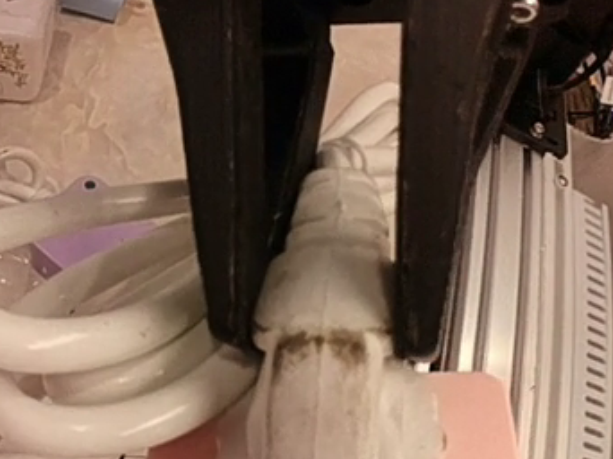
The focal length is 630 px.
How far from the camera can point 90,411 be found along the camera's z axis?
7.9cm

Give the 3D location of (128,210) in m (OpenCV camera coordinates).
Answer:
(-0.031, -0.003, 0.106)

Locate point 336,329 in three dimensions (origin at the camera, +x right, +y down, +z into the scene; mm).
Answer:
(4, 12, 75)

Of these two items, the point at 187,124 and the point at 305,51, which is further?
the point at 305,51

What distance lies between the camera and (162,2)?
0.08 m

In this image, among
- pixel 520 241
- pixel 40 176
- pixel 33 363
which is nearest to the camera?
pixel 33 363

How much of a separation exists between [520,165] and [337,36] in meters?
0.17

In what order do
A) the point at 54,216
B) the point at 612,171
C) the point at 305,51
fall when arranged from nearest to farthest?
the point at 54,216 → the point at 305,51 → the point at 612,171

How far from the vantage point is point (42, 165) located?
0.31 m

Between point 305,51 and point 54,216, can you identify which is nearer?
point 54,216

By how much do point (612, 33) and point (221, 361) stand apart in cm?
46.4

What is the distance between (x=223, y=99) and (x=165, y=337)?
3.4 cm

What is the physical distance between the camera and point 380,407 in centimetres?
7.5

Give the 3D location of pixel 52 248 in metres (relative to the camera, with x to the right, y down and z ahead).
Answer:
(-0.120, 0.008, 0.284)

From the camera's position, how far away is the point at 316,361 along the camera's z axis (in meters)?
0.07

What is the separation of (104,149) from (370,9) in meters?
0.26

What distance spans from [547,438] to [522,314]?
0.09 m

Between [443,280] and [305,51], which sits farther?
[305,51]

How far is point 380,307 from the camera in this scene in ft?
0.26

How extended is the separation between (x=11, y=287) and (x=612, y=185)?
472mm

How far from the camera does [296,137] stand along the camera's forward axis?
0.354ft

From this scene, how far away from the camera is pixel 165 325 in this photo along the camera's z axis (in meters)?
0.09

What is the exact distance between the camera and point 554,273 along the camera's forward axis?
430mm
